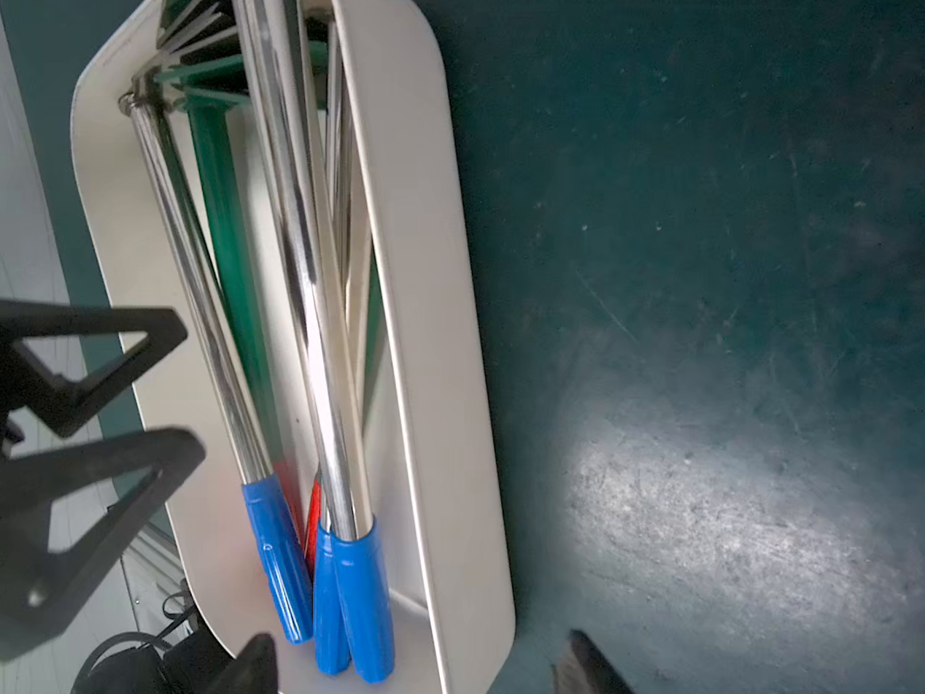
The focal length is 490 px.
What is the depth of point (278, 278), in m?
0.326
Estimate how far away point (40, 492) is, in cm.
14.6
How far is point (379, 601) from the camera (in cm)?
28.6
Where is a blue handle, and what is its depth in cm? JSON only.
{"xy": [270, 517], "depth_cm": 32.9}
